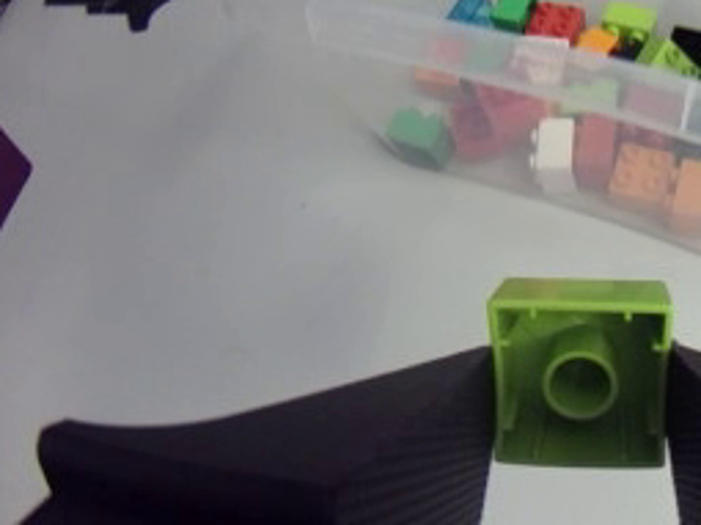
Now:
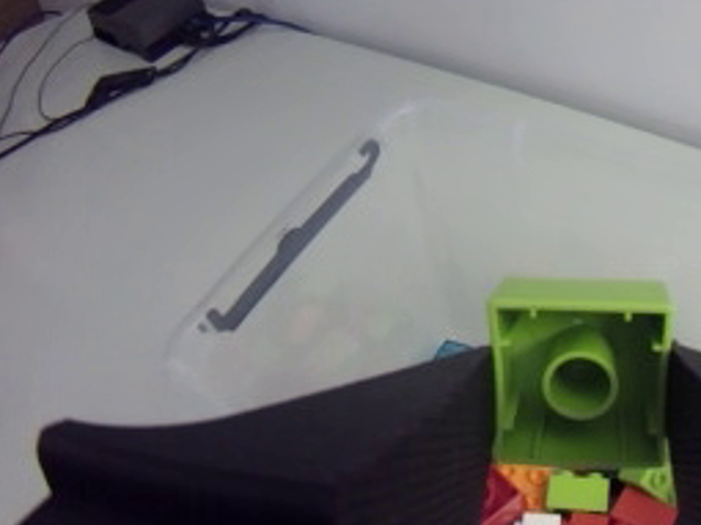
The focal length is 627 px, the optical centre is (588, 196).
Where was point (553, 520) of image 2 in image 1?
[567, 125]
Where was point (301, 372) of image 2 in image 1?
[335, 4]
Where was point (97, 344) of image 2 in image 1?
[142, 91]
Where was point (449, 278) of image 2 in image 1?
out of view
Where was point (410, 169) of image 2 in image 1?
out of view
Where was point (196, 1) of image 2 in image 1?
out of view
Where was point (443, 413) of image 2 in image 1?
on the gripper
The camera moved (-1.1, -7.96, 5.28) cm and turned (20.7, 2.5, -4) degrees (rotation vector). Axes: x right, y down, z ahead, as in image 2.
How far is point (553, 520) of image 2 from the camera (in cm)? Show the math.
In image 1: (567, 125)
Lens distortion: too large to triangulate
Estimated depth ≈ 28.7 cm
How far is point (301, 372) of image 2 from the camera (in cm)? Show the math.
In image 1: (335, 4)
Lens distortion: too large to triangulate
Estimated depth ≈ 25.8 cm
